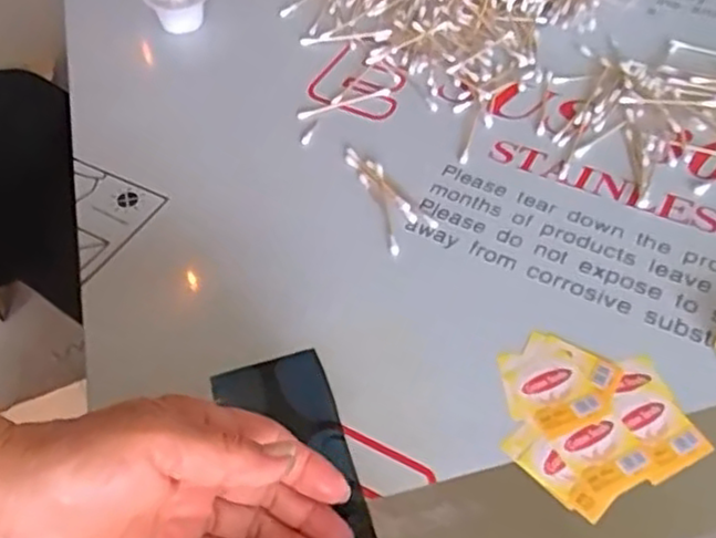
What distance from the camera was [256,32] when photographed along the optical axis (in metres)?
0.626

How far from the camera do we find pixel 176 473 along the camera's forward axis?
280 millimetres

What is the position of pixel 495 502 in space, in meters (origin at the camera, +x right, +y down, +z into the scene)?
(0.065, 0.110, 0.364)

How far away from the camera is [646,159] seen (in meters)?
0.512

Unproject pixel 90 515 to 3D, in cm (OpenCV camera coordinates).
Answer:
(-9.6, 8.8, 27.1)

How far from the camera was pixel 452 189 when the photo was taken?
1.635 feet

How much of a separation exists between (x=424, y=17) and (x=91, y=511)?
0.473 m

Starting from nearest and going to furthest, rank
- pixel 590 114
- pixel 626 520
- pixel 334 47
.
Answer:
pixel 626 520 → pixel 590 114 → pixel 334 47

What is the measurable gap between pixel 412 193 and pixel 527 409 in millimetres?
162

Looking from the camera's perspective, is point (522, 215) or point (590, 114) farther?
point (590, 114)

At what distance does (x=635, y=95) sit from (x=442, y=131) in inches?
5.69

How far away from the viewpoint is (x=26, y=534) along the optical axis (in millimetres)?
263

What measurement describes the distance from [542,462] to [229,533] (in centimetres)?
15.5

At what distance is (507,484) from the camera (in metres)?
0.370

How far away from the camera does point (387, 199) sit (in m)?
0.487

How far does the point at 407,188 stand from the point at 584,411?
179 millimetres

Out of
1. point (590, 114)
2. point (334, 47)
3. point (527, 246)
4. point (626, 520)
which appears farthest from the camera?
point (334, 47)

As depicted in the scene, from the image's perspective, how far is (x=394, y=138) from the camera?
529 millimetres

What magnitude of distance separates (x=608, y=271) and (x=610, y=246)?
0.064 ft

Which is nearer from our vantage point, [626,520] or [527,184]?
[626,520]

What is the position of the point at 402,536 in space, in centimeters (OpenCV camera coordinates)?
(2.0, 12.3, 35.5)

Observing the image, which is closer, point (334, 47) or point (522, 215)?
point (522, 215)

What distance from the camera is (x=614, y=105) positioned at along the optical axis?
0.543m
